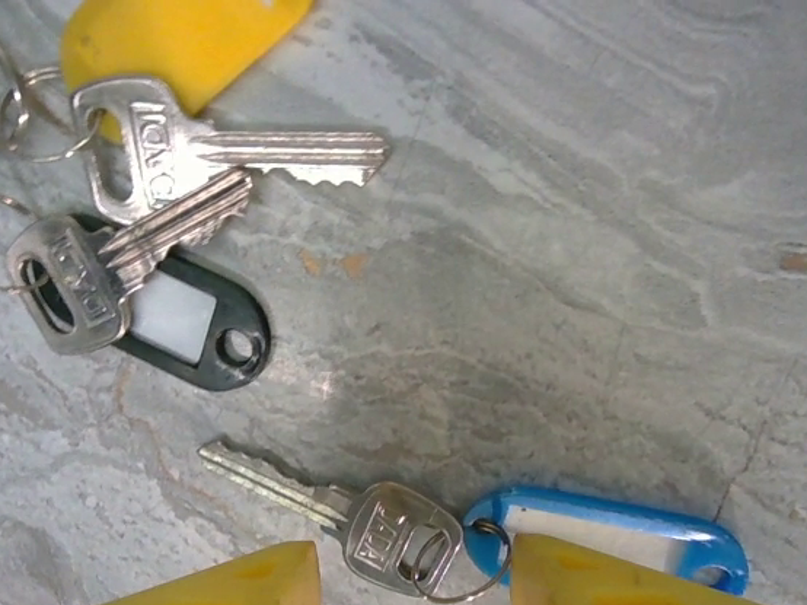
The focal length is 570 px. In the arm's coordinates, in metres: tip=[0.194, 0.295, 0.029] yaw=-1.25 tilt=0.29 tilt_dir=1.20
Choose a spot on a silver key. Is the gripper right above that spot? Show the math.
Silver key: at (380, 538)
Where the gripper would land: (432, 520)
Error right in the image: about -0.010 m
Error up in the image: about -0.006 m
Image right, in the arm's axes = (cos(yaw), sin(yaw)) = (cos(-1.25), sin(-1.25)) = (0.315, -0.949)
Image up, in the arm's axes = (-sin(yaw), cos(yaw)) = (0.949, 0.315)
Move = error right * image right + error up * image up = -0.010 * (0.315, -0.949) + (-0.006) * (0.949, 0.315) = (-0.009, 0.008) m
Target = tip + move = (0.194, 0.295) + (-0.009, 0.008) = (0.185, 0.303) m
Distance to move = sqrt((-0.009)^2 + 0.008^2) = 0.012 m
Lined up (within 0.02 m)? 0.012 < 0.02, so yes
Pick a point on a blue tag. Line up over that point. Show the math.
Blue tag: at (627, 532)
Where the gripper would land: (432, 520)
Error right in the image: about 0.034 m
Error up in the image: about 0.000 m
Image right, in the arm's axes = (cos(yaw), sin(yaw)) = (cos(-1.25), sin(-1.25)) = (0.315, -0.949)
Image up, in the arm's axes = (-sin(yaw), cos(yaw)) = (0.949, 0.315)
Move = error right * image right + error up * image up = 0.034 * (0.315, -0.949) + 0.000 * (0.949, 0.315) = (0.011, -0.032) m
Target = tip + move = (0.194, 0.295) + (0.011, -0.032) = (0.205, 0.263) m
Distance to move = sqrt(0.011^2 + (-0.032)^2) = 0.034 m
Lined up already (within 0.02 m)? 0.034 >= 0.02, so no
